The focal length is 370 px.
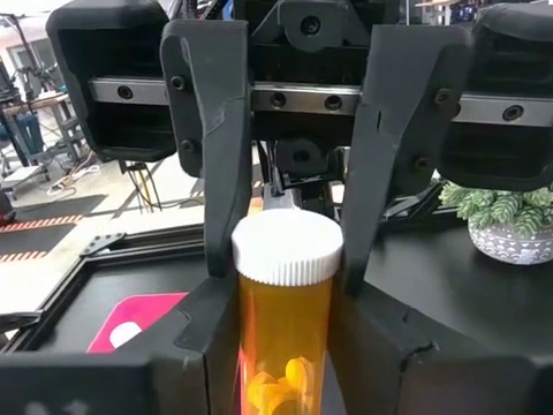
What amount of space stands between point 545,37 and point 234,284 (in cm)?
11.2

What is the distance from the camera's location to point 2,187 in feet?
10.272

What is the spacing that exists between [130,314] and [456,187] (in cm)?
37.6

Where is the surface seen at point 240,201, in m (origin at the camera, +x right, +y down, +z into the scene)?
(-0.010, -0.002, 0.102)

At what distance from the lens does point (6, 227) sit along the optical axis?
298.5 cm

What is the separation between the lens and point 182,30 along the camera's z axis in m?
0.119

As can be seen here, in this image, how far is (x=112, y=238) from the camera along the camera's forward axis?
0.611 metres

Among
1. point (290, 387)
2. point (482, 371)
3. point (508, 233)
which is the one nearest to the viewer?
point (482, 371)

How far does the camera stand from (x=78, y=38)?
128mm

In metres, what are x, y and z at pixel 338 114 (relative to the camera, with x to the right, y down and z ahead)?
(0.023, -0.035, 0.145)

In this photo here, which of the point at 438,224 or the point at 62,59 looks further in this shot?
the point at 438,224

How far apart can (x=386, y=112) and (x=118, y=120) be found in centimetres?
11.2

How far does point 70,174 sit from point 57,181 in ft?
0.558

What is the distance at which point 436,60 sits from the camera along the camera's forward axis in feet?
0.363

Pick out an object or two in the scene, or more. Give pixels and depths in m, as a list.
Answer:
- orange medicine bottle (281,369): 0.091 m
- white cap (287,249): 0.085 m

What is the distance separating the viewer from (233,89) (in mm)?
115

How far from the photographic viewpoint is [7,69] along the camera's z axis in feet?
11.838

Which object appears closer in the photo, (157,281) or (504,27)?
(504,27)
